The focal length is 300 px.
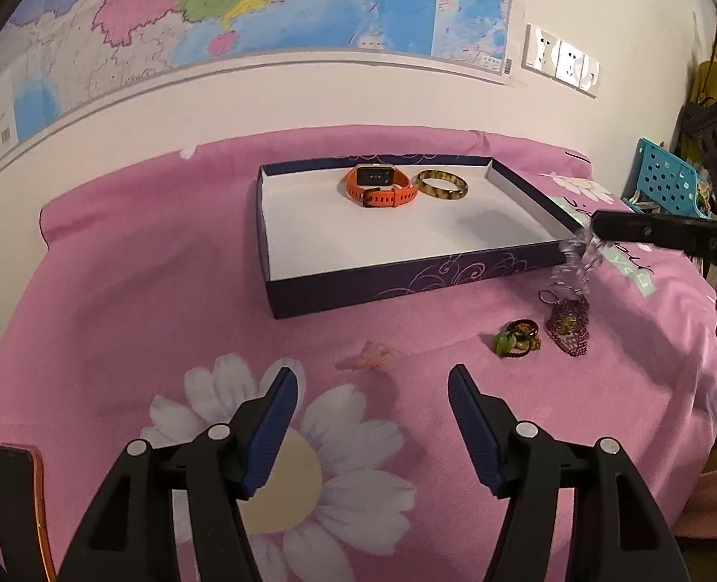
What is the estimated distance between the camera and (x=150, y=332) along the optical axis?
168 millimetres

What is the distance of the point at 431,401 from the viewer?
0.489 feet

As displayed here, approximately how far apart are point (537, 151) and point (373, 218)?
0.423 meters

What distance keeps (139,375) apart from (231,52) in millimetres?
355

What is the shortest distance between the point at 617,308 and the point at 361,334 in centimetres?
23.7

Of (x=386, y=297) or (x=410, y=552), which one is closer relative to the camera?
(x=410, y=552)

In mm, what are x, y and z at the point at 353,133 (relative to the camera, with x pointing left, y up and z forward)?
(9, 210, 364)

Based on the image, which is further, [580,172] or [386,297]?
[580,172]

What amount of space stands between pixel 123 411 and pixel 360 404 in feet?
0.460

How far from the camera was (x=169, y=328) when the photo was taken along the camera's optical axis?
0.563 feet

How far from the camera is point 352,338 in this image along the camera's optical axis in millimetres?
177

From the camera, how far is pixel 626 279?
233 mm

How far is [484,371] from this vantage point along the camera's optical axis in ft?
0.531

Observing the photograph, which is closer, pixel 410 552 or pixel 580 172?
pixel 410 552

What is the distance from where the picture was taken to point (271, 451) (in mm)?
84

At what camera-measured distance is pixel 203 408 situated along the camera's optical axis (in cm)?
13.6

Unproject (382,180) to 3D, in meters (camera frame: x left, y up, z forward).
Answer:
(-0.025, 0.120, 0.313)

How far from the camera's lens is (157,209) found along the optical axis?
294 mm

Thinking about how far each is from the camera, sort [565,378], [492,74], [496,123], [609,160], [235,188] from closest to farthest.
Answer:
[565,378]
[235,188]
[492,74]
[496,123]
[609,160]

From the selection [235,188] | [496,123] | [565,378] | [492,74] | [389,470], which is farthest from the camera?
[496,123]

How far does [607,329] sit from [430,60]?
1.311ft

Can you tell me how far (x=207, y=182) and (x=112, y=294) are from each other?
0.200 metres

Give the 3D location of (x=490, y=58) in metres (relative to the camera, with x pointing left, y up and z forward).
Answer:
(-0.200, 0.365, 0.333)
